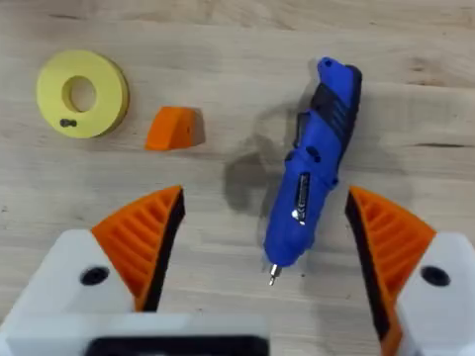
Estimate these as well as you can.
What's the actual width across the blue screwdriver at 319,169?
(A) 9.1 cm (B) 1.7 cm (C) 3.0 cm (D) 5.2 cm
D
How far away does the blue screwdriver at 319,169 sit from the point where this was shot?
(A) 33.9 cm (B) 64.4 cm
A
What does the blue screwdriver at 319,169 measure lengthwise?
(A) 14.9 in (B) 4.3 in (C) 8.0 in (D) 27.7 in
C
